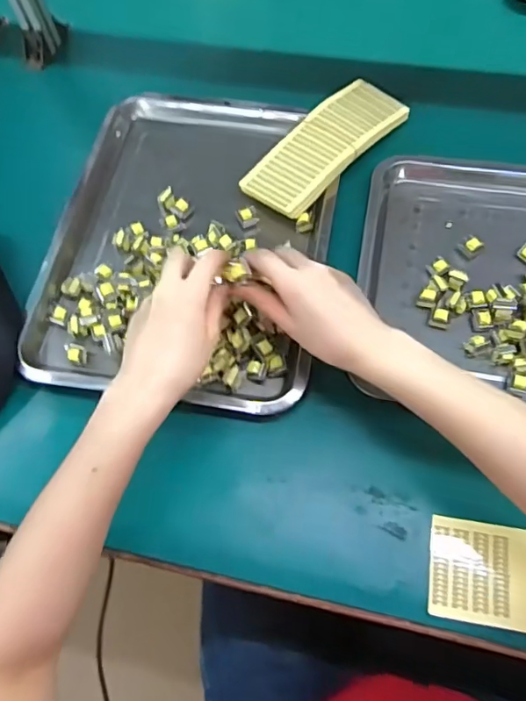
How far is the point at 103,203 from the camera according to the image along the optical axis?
0.588 metres

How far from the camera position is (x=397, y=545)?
42.4 centimetres

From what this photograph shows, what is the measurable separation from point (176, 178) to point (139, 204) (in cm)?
5.4

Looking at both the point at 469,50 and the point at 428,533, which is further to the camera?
the point at 469,50

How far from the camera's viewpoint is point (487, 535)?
0.421 meters

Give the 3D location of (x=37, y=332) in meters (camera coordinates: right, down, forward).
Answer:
(-0.222, -0.017, 0.521)

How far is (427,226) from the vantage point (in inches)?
21.90

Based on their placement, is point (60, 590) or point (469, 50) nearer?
point (60, 590)

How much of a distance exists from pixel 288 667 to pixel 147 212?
1.689 ft

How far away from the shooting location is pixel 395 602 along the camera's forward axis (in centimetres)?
41.7

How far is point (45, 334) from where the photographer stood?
20.69 inches

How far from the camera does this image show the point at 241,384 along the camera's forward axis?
49.3cm

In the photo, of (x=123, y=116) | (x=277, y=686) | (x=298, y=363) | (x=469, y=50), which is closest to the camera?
(x=298, y=363)

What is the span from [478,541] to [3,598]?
0.352 meters

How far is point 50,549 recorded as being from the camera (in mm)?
352

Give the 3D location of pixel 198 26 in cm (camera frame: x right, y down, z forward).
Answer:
(-11.1, -55.3, 90.5)

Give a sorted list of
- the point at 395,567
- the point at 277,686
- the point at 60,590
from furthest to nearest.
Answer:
the point at 277,686
the point at 395,567
the point at 60,590

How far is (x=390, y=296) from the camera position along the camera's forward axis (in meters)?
0.522

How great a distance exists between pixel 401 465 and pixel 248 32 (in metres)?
0.812

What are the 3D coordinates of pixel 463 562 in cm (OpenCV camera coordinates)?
(16.0, 17.0, 41.4)

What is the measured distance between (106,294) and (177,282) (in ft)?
0.458

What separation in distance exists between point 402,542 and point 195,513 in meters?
0.215

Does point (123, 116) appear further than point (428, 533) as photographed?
Yes
